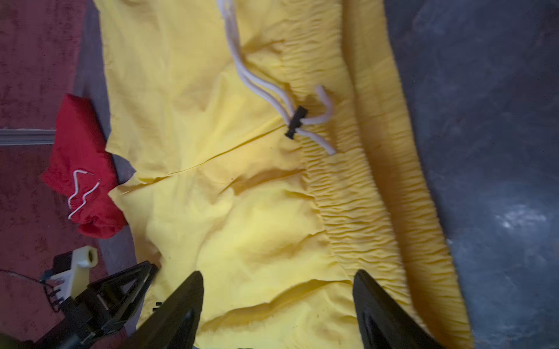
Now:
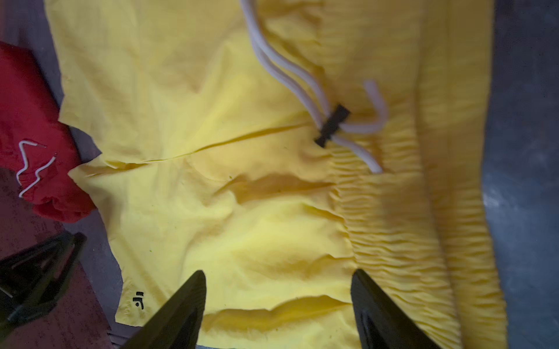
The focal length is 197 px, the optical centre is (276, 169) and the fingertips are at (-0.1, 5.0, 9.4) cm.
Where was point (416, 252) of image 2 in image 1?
[369, 216]
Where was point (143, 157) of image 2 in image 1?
[167, 171]
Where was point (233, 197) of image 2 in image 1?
[232, 192]
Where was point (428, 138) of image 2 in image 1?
[369, 125]
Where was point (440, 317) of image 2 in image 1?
[391, 269]
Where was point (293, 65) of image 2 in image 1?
[267, 82]
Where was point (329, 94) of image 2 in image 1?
[293, 100]
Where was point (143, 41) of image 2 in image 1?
[168, 80]
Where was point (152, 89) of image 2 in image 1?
[174, 114]
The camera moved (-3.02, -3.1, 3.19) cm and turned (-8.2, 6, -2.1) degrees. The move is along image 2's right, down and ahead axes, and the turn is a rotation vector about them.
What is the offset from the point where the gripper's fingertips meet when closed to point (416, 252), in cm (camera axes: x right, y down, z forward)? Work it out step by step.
In image 1: (369, 216)
Lens distortion: small
With the camera's turn undone = (369, 216) rotated by (8.2, -6, 2.1) degrees = (342, 188)
Disparity in x = 342 - 416 = -74 px
Pixels from centre = 342 - 276 = 66 px
Depth = (focal length · move right - pixels from centre · move ahead) / disparity = (197 · (-3.02) - 66 · 3.19) / (-74) = (-594.94 - 210.54) / (-74) = -805.48 / (-74) = 10.9 cm
Right of the camera ≈ 7.8 cm
Down from the camera ≈ 4.3 cm
Offset = (right, down, depth) - fingertips = (7.8, 4.3, 10.9) - (-0.1, 5.0, 9.4) = (7.9, -0.7, 1.5) cm
Between the fingers? no
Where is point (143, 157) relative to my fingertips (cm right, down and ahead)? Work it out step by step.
In image 1: (167, 171)
Lens distortion: small
With the camera's turn undone = (167, 171) rotated by (8.2, -6, 2.1) degrees = (137, 137)
Disparity in y = 137 - 157 = -20 px
Pixels from centre = 137 - 169 = -32 px
Depth = (focal length · move down - pixels from centre · move ahead) / disparity = (197 · (-3.1) - (-32) · 3.19) / (-20) = (-610.7 - (-102.08)) / (-20) = -508.62 / (-20) = 25.4 cm
Right of the camera = (x - centre x) · depth / focal length = (143 - 276) · 25.4 / 197 = -17.1 cm
Down from the camera = (y - centre y) · depth / focal length = (157 - 169) · 25.4 / 197 = -1.5 cm
Offset = (right, down, depth) - fingertips = (-17.1, -1.5, 25.4) - (-0.1, 5.0, 9.4) = (-17.0, -6.5, 16.0) cm
Between the fingers? no
